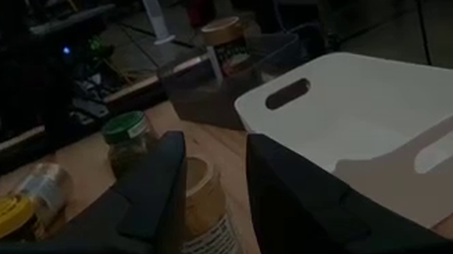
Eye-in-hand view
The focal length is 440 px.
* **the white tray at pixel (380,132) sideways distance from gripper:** 192mm right
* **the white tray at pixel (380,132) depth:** 445mm
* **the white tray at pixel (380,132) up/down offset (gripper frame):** 158mm down
